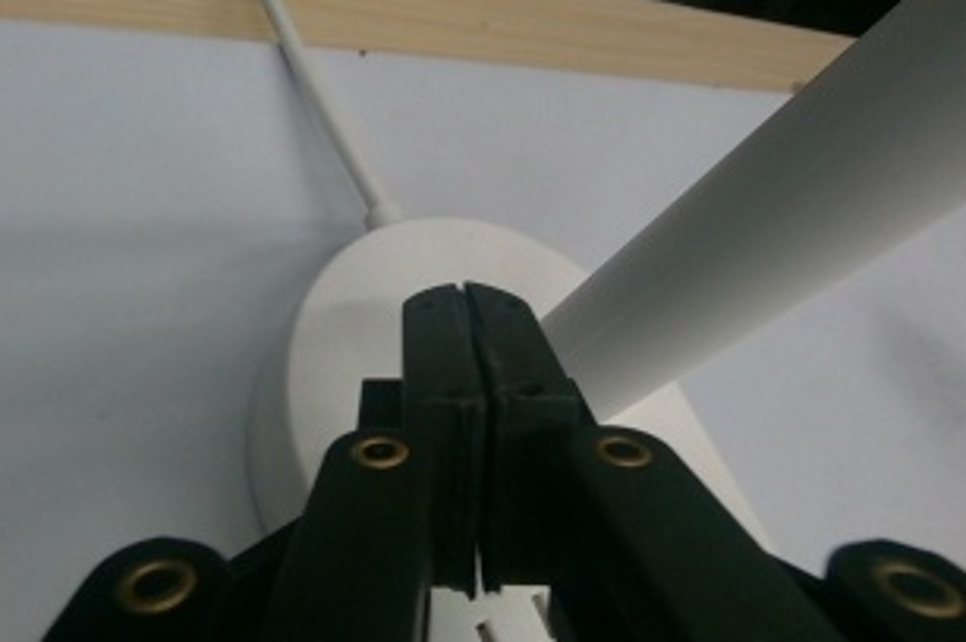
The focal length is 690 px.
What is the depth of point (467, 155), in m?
0.230
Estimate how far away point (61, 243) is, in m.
0.155
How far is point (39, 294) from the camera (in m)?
0.147
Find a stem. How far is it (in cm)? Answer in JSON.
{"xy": [816, 184], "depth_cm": 7.9}
